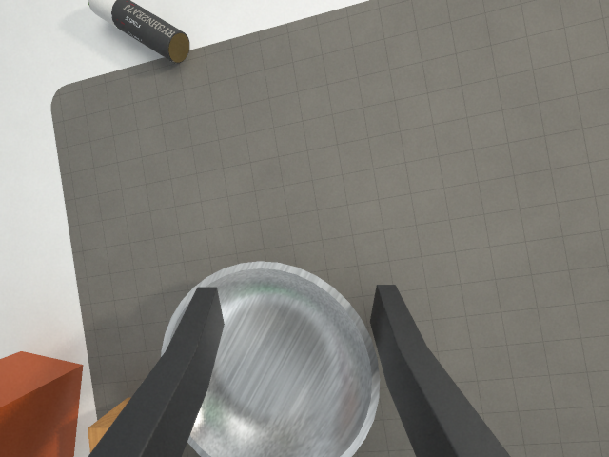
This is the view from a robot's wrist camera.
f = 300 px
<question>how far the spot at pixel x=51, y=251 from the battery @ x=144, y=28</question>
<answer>12.5 cm</answer>
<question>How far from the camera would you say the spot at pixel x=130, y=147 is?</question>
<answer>15.3 cm</answer>
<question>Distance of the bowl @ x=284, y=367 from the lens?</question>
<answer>13.7 cm</answer>
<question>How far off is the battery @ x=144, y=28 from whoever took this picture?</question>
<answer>13.6 cm</answer>
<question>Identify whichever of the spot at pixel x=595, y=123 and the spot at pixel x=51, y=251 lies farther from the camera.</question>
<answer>the spot at pixel x=51, y=251</answer>
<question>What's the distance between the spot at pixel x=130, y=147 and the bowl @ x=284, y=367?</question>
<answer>13.4 cm</answer>
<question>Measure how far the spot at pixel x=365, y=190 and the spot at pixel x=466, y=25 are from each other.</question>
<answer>8.2 cm</answer>
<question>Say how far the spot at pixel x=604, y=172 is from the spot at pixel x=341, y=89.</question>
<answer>11.4 cm</answer>
